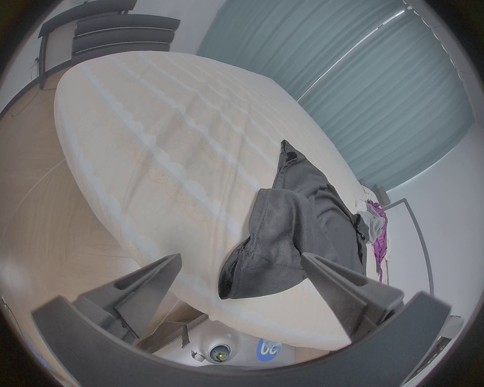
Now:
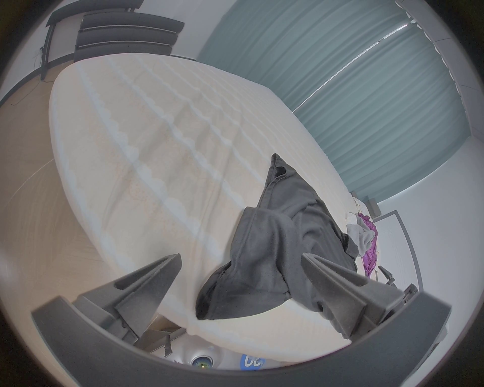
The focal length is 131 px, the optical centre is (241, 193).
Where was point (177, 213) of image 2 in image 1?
[197, 195]
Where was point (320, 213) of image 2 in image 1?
[331, 197]
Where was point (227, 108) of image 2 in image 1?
[234, 98]
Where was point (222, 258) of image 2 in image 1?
[241, 236]
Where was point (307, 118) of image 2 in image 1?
[311, 108]
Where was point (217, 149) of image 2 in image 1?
[229, 136]
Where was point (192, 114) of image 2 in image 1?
[202, 103]
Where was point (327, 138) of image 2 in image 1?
[332, 127]
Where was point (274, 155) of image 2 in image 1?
[284, 141]
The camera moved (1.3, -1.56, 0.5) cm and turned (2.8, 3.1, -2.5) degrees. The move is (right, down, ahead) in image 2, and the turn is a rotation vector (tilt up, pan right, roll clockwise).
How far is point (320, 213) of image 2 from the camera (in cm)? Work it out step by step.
Same point in image 1: (331, 197)
Lens distortion: too large to triangulate
Depth by eye: about 33.1 cm
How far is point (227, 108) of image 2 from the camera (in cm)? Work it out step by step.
Same point in image 1: (234, 98)
Lens distortion: too large to triangulate
Depth by eye: about 30.1 cm
